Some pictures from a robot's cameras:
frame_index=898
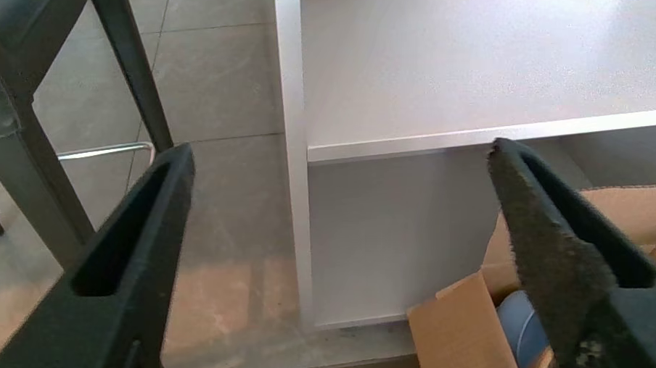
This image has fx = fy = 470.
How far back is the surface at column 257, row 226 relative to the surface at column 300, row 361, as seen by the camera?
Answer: 197 millimeters.
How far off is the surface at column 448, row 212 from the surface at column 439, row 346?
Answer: 269 millimeters.
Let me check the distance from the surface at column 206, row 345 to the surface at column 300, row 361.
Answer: 160 millimeters.
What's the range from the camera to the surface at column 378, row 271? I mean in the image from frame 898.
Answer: 723 millimeters.
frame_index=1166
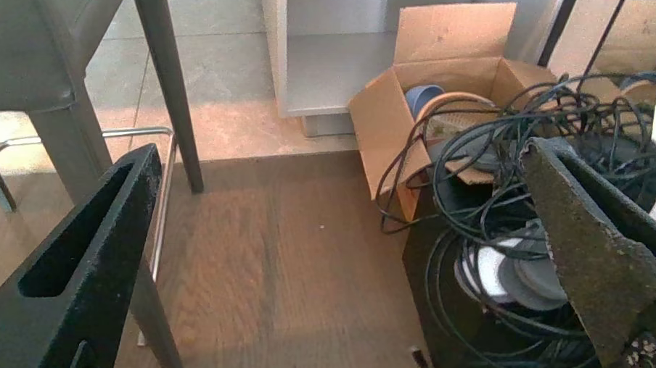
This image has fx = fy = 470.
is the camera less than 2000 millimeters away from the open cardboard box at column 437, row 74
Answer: Yep.
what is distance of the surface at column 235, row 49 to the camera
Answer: 1397 millimeters.
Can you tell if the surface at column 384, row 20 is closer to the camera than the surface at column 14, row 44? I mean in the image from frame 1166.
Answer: Nope.
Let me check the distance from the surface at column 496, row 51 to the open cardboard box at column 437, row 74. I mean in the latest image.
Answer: 126 millimeters.
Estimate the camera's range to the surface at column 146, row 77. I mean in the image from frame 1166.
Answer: 1273 millimeters.
